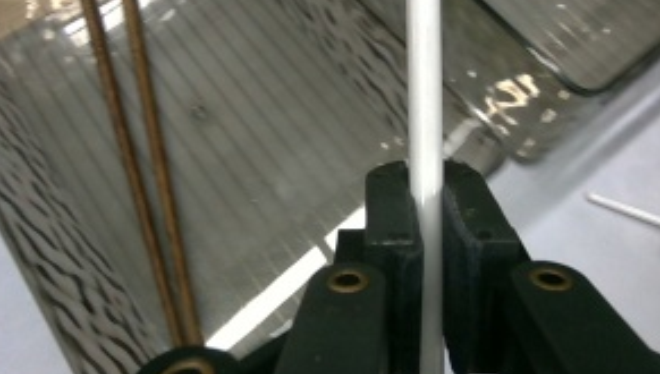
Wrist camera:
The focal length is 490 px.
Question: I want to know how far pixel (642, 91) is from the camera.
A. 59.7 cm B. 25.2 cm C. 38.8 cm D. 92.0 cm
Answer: B

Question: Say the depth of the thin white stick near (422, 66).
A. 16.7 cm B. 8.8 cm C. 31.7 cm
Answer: B

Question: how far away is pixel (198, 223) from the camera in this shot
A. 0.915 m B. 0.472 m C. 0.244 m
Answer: C

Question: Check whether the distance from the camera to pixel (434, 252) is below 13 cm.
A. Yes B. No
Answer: A

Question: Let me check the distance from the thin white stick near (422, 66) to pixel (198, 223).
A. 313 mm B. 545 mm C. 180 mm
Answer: C

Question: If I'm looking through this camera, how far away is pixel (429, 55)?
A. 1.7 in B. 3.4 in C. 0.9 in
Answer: B

